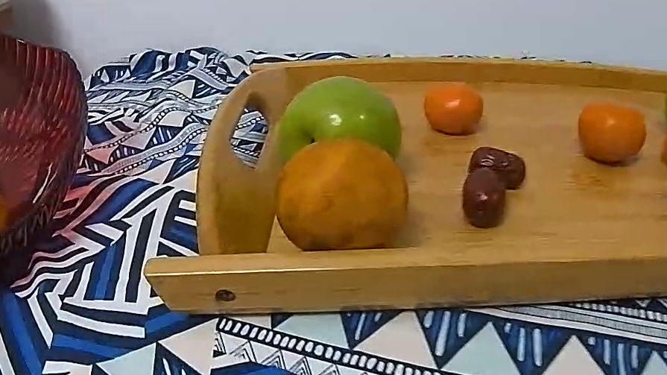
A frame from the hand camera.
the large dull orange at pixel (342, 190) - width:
5 cm
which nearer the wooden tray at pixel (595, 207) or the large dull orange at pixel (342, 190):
the large dull orange
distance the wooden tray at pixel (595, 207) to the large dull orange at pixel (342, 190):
14 cm
